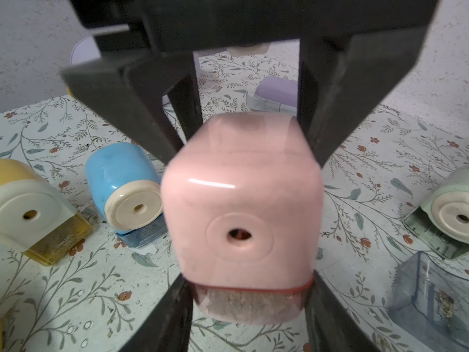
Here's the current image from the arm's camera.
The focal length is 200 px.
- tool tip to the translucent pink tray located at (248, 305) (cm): 1.4
